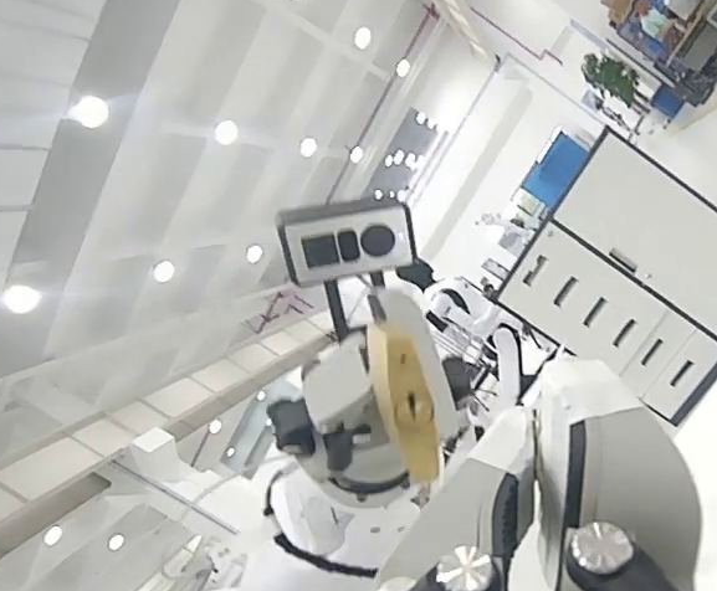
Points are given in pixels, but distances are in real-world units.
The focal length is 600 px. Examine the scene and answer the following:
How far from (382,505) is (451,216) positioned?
19.413ft

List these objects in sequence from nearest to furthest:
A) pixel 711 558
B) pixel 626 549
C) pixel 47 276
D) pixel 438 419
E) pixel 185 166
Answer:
pixel 626 549, pixel 438 419, pixel 711 558, pixel 47 276, pixel 185 166

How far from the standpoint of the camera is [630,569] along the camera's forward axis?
72 mm

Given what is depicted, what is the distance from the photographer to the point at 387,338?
7.01 inches

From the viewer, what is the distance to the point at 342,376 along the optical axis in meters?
0.216

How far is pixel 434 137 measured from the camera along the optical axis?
6335mm

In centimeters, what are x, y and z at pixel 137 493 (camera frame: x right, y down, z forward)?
(-186.1, 165.9, 533.1)

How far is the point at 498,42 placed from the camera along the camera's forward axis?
5942 millimetres

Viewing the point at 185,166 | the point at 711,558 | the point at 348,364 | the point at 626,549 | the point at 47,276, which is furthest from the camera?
the point at 185,166

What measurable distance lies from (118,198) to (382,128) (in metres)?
2.825

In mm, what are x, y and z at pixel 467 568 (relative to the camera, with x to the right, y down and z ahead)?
(15, 37, 78)

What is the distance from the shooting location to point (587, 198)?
2049mm

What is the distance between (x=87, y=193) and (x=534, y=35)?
4093 mm

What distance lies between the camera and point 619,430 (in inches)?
3.53

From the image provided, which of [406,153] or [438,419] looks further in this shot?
[406,153]

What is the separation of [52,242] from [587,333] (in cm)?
367.0

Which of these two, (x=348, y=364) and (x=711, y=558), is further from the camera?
(x=711, y=558)

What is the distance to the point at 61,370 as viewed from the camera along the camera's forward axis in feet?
16.624

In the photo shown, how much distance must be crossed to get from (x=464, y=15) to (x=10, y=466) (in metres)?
5.430

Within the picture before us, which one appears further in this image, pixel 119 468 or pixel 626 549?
pixel 119 468

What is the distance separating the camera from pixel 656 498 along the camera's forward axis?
8.4 centimetres

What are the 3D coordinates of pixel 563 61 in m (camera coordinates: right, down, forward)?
(1.962, -2.267, 5.720)

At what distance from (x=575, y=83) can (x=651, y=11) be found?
3.137 feet
